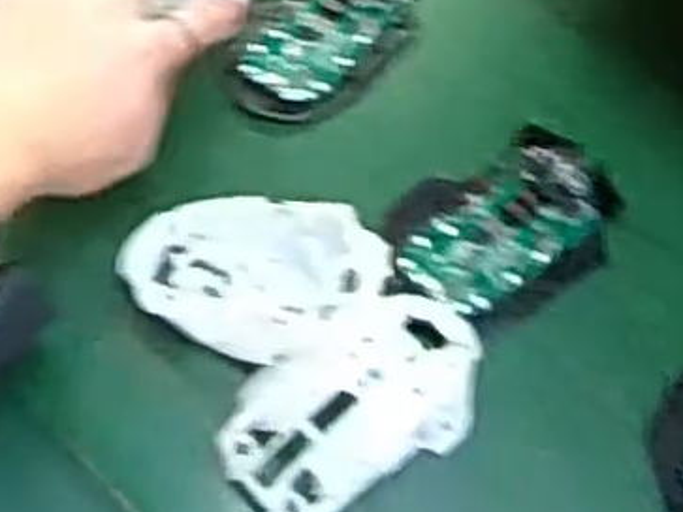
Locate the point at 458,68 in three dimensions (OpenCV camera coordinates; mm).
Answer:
(57, -92, 606)

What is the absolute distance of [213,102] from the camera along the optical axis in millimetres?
589

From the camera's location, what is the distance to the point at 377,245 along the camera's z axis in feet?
1.646

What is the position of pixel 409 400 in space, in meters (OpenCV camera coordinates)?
(0.026, 0.056, 0.489)

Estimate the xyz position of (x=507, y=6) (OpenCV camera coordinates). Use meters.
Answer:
(0.083, -0.125, 0.619)

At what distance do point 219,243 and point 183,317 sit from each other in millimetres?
38

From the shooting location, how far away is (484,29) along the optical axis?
0.613m

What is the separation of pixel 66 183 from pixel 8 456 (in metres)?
0.111

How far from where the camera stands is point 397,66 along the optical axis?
607mm

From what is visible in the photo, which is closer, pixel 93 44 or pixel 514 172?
pixel 93 44

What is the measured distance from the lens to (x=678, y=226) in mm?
568

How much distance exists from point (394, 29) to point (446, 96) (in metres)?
0.046

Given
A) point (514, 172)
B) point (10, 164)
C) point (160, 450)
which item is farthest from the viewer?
point (514, 172)

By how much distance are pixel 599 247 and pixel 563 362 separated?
6.0cm

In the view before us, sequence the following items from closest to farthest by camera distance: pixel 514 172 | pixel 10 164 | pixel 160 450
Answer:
pixel 10 164, pixel 160 450, pixel 514 172

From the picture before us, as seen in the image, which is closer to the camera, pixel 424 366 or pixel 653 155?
pixel 424 366

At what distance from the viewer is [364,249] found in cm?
50.2

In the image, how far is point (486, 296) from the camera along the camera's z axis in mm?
537

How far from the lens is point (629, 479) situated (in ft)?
1.682

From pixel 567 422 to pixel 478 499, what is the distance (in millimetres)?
51

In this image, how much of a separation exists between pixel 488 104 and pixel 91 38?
203 mm

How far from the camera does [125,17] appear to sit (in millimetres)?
499

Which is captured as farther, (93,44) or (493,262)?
(493,262)
